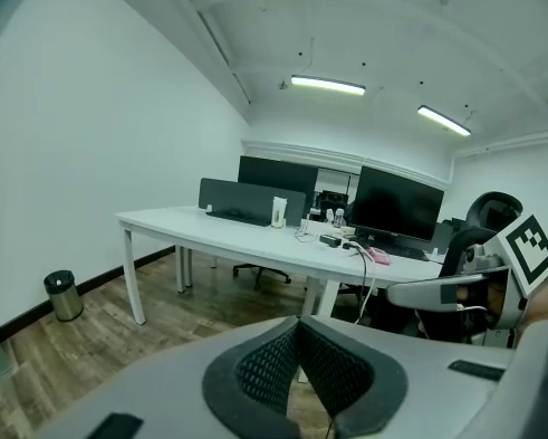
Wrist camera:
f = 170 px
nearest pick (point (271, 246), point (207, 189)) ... Point (271, 246)
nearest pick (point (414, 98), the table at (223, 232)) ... The table at (223, 232)
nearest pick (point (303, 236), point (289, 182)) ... Point (303, 236)
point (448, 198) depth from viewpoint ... 2.9 m
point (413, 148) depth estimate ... 3.1 m
